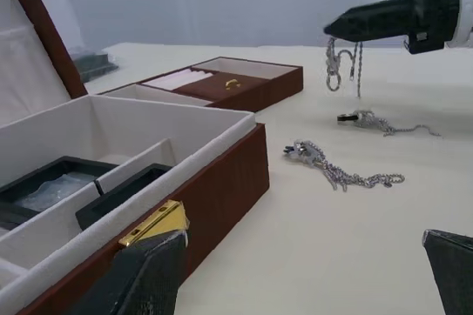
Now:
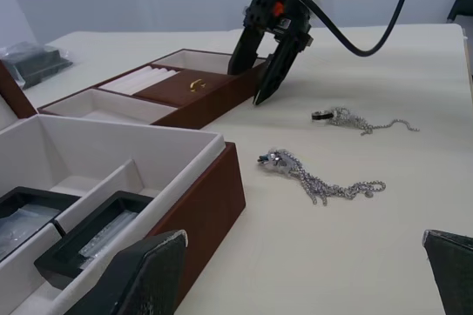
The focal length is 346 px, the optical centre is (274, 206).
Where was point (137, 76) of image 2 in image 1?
[177, 76]
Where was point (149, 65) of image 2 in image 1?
[188, 68]
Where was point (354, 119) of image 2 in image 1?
[378, 121]
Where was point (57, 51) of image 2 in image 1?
[105, 55]
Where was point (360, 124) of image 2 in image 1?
[383, 127]
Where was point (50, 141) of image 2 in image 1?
[96, 119]
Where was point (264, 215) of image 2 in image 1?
[286, 196]
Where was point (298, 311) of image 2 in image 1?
[312, 275]
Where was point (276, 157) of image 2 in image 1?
[301, 148]
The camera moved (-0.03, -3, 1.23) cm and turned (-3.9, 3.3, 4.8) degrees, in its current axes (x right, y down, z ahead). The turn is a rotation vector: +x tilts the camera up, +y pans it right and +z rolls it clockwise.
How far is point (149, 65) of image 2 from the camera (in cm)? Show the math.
Match in image 1: (188, 68)
Lens distortion: small
Corrected for the turn = (188, 68) rotated by (3.9, -3.3, -4.8) degrees = (151, 46)
Shift in y = 46 − 65 = -19 px
Pixels from centre = 46 − 206 = -160 px
Depth = (focal length × move down − pixels from centre × move ahead) ÷ shift = (346 × (-3) − (-160) × 1.23) ÷ (-19) = (-1038 − (-196.8)) ÷ (-19) = -841.2 ÷ (-19) = 44.3 cm
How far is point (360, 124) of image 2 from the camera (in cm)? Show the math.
Match in image 1: (383, 127)
Lens distortion: small
Corrected for the turn = (383, 127) rotated by (3.9, -3.3, -4.8) degrees = (355, 95)
Shift in y = 95 − 124 = -29 px
Pixels from centre = 95 − 206 = -111 px
Depth = (focal length × move down − pixels from centre × move ahead) ÷ shift = (346 × (-3) − (-111) × 1.23) ÷ (-29) = (-1038 − (-136.53)) ÷ (-29) = -901.47 ÷ (-29) = 31.1 cm
